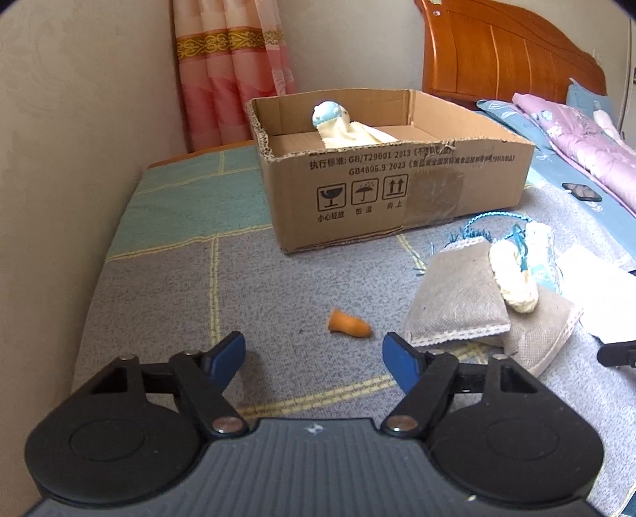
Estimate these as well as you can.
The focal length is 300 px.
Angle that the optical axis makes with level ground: 43°
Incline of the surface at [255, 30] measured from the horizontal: 85°
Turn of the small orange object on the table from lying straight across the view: 15°
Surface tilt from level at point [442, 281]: 48°
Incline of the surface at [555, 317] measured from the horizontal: 5°
